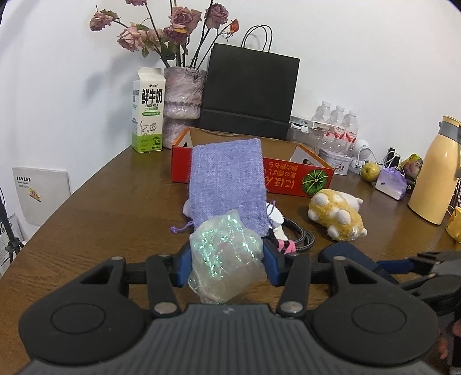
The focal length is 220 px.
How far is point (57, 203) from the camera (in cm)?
75.0
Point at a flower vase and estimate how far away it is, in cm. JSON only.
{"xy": [184, 82], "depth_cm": 50.9}
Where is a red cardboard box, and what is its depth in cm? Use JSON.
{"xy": [293, 171], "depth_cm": 39.8}
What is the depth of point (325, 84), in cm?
63.9
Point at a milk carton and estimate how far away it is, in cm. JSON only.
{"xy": [149, 87], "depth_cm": 47.4}
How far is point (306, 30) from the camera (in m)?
0.55
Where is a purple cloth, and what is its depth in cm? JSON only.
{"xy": [226, 171], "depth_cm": 26.5}
